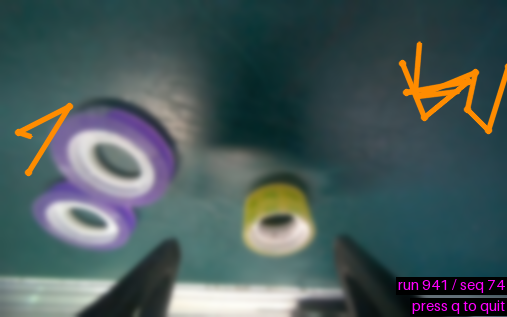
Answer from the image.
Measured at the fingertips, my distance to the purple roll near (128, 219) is 8.4 centimetres.
